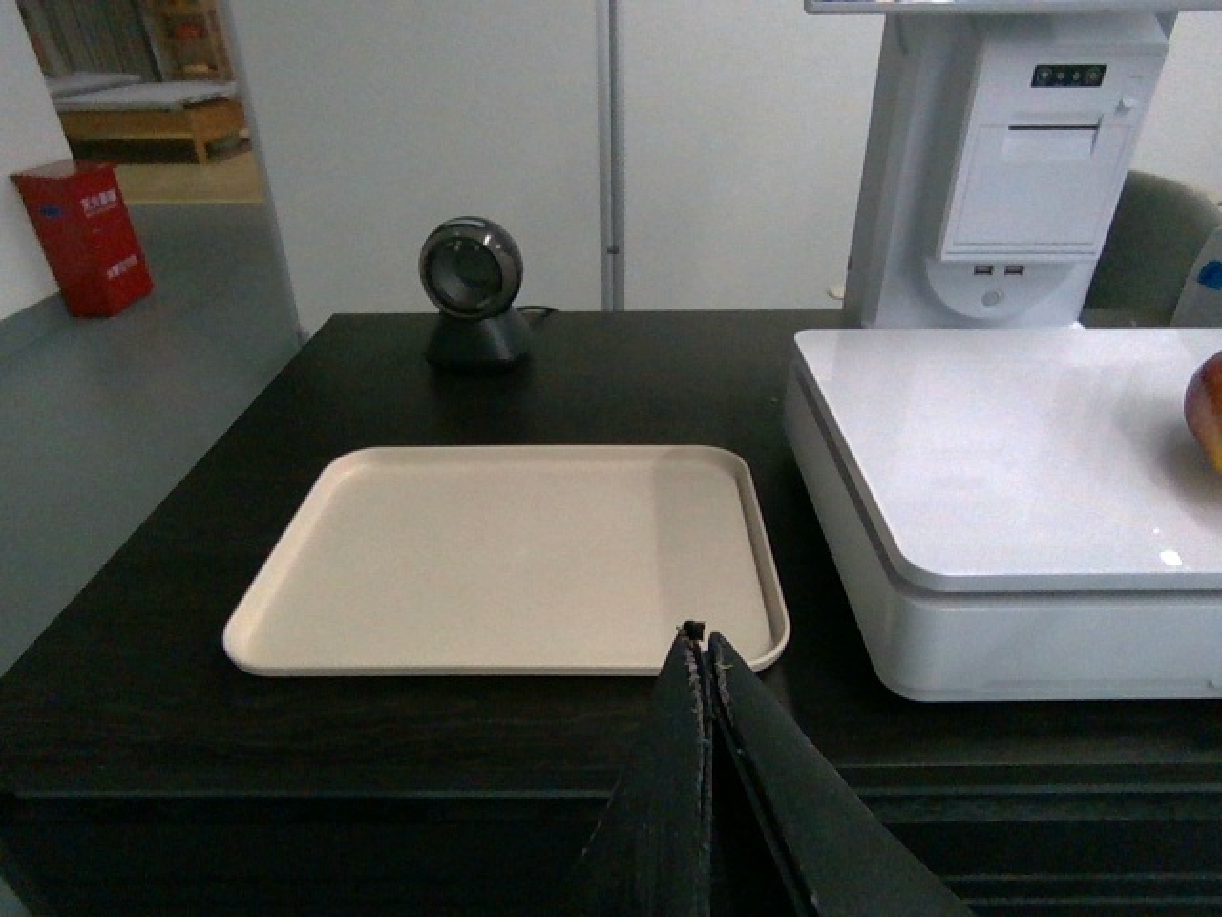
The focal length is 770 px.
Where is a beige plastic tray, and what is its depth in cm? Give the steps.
Location: (503, 558)
Opposite edges: (265, 562), (769, 559)
Apparent span = √((769 − 265)² + (562 − 559)²) = 504 px
Physical span ≈ 30.0 cm
Depth = focal length × physical span / apparent span = 770 × 30.0 / 504 = 45.8 cm
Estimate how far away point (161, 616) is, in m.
0.44
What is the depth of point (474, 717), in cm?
37.6
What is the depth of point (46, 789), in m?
0.35
